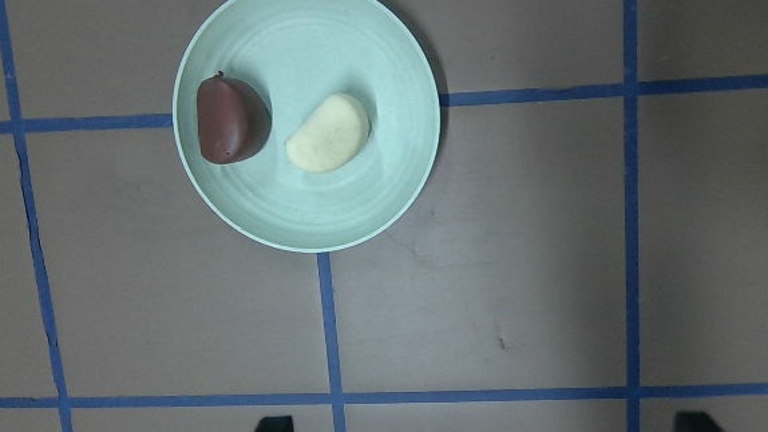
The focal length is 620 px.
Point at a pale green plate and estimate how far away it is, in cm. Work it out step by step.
Pixel: (304, 38)
Endpoints: (209, 18), (403, 211)
Size in the image = √((403 − 209)² + (211 − 18)²) = 274 px
True size ≈ 20.0 cm
Distance = focal length × true size ÷ size in the image = 620 × 20.0 ÷ 274 = 45.3 cm
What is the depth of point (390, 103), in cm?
47.1
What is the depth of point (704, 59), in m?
0.452
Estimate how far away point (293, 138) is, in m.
0.443
